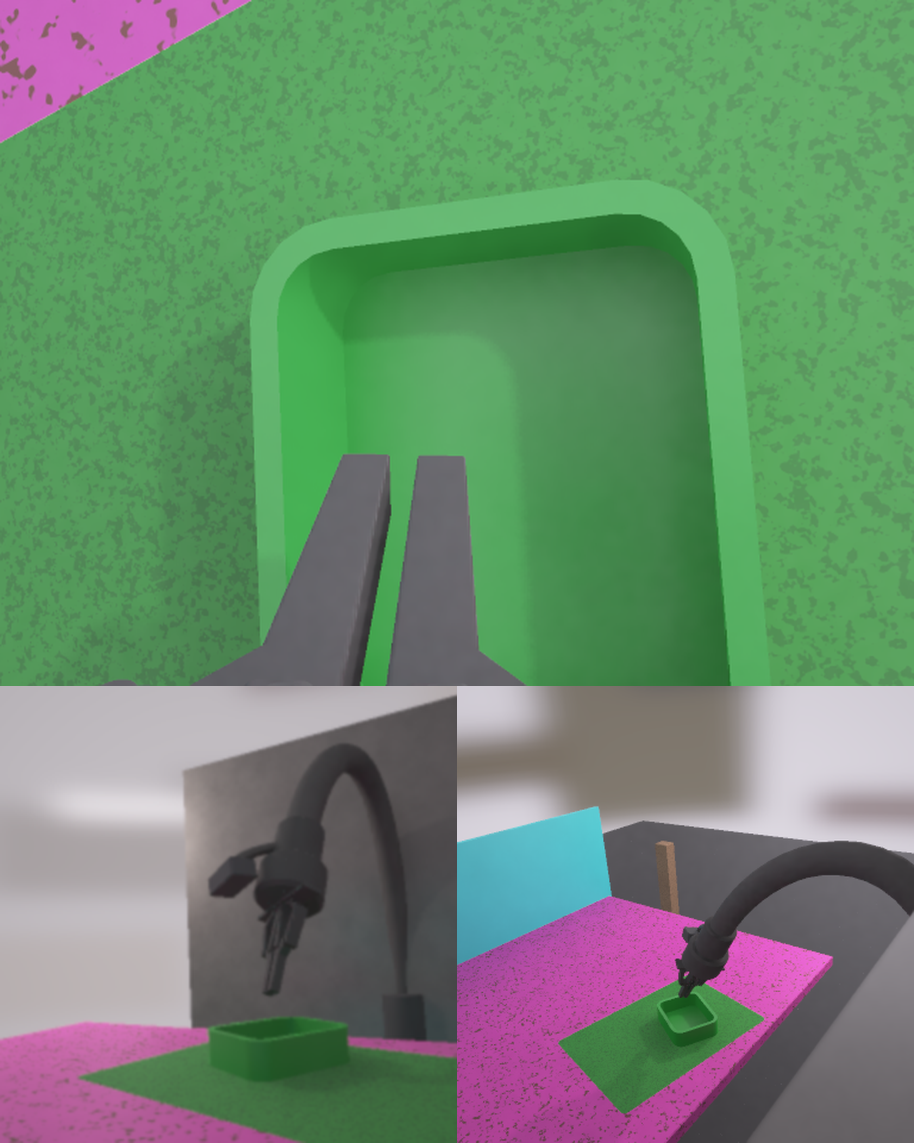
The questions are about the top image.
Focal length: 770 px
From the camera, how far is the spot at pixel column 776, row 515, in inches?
6.8 inches.
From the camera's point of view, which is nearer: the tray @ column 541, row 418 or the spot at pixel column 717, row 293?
The spot at pixel column 717, row 293.
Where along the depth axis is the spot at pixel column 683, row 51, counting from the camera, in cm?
18.6 centimetres.
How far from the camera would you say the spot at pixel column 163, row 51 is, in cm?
23.2 centimetres.
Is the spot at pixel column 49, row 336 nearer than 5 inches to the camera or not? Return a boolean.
False
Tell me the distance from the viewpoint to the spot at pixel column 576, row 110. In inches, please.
7.6 inches.
